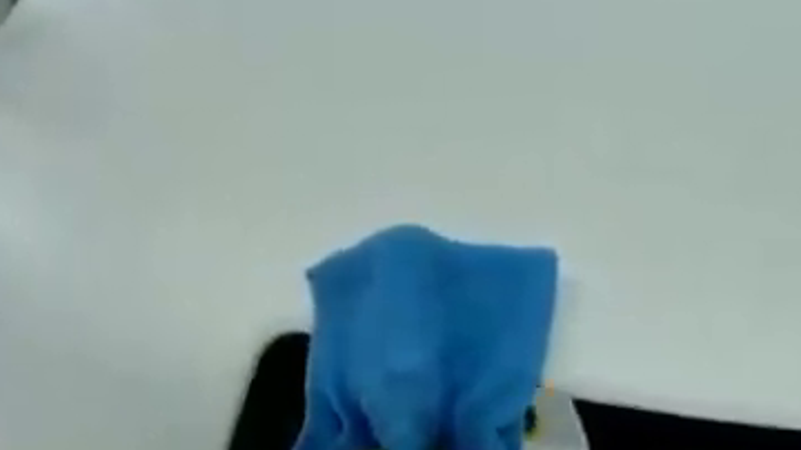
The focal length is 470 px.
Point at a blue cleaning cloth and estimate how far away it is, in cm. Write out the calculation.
Pixel: (430, 324)
Endpoints: (310, 346), (540, 374)
Size in pixels = sqrt((540 - 310)**2 + (374 - 346)**2) = 232 px
Real size ~ 6.1 cm
Depth = focal length * real size / size in pixels = 470 * 6.1 / 232 = 12.4 cm
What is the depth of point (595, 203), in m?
0.151
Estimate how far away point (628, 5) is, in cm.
17.8
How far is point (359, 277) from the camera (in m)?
0.120
